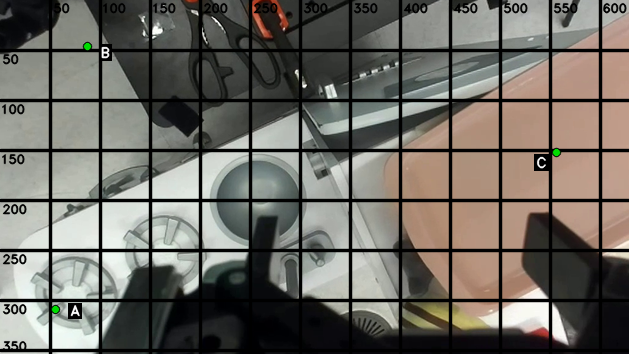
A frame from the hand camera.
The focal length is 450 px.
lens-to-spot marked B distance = 112 cm
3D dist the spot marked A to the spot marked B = 66 cm
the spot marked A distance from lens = 77 cm
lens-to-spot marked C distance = 32 cm
